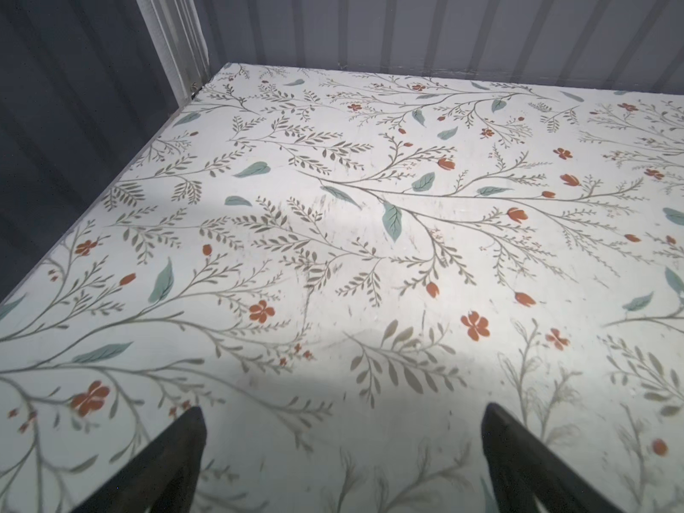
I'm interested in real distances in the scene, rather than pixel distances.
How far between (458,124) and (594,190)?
134 mm

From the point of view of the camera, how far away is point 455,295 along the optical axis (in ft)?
0.600

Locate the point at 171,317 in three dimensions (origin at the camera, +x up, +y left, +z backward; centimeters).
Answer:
(-3.4, 10.3, -17.2)

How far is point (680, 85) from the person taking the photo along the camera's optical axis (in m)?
0.352

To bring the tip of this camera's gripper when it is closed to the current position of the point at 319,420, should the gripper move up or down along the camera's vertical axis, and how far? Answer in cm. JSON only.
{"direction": "down", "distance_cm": 2.5}

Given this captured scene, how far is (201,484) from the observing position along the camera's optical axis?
0.126 m

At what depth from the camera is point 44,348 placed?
16.0cm

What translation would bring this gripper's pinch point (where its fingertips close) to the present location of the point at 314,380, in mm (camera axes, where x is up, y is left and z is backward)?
(-11, 14, -56)

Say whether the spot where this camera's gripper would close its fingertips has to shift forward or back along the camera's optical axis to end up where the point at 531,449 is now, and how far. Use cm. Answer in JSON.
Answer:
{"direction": "back", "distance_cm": 2.2}

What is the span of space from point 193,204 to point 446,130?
251 millimetres

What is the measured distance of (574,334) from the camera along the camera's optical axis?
16.8 centimetres

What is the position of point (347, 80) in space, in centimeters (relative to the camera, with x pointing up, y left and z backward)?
(20.9, -0.6, -36.4)

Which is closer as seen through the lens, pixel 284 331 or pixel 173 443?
pixel 173 443

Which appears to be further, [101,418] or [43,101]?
[43,101]

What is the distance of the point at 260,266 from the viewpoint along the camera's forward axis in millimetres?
194

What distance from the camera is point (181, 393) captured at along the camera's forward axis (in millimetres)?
147

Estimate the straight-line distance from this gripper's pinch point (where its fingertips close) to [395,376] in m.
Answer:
0.065

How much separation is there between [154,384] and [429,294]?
162mm

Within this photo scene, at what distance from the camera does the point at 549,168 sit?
0.858 ft

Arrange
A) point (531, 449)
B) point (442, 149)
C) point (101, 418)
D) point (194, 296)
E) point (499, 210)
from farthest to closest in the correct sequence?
point (442, 149), point (499, 210), point (194, 296), point (101, 418), point (531, 449)

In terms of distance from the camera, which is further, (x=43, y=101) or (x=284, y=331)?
(x=43, y=101)

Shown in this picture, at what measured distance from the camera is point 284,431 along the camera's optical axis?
0.452 feet

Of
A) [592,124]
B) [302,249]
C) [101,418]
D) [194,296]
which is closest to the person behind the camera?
[101,418]

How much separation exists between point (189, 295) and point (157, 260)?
0.039 meters

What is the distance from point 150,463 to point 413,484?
0.351 feet

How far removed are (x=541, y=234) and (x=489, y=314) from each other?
86 millimetres

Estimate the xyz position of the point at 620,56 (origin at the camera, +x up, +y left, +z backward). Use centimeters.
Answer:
(22.1, -32.8, -34.1)
